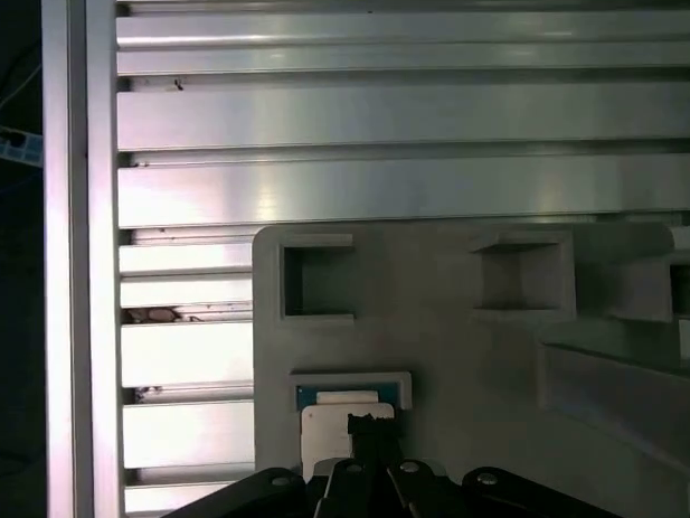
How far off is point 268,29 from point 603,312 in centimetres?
22.7

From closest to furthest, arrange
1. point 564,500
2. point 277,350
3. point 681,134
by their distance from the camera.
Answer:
point 564,500 → point 277,350 → point 681,134

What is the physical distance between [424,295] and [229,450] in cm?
12.4

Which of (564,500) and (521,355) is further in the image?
(521,355)

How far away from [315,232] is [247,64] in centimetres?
9.6

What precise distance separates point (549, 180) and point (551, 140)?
0.071 ft

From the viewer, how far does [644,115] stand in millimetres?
237

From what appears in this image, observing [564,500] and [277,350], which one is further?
[277,350]

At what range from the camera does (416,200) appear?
0.751 feet

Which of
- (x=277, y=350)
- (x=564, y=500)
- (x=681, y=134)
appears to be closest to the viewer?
(x=564, y=500)

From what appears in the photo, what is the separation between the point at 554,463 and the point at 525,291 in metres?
0.088

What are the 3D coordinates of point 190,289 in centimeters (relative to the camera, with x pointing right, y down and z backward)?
(-7.8, 1.5, -22.4)

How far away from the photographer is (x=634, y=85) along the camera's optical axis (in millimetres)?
238

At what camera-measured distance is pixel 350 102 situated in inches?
9.11

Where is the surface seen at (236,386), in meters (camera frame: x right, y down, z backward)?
(-0.055, 0.064, -0.222)

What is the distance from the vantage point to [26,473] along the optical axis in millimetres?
996

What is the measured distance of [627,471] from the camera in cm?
22.0

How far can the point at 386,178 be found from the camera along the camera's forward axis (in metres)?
0.229

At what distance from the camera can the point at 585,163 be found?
0.767ft

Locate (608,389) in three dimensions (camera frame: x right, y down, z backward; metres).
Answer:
(0.101, 0.050, -0.167)

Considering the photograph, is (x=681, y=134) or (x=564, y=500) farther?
(x=681, y=134)

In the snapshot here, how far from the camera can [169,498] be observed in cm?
21.7

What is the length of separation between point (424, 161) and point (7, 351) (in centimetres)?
114.9
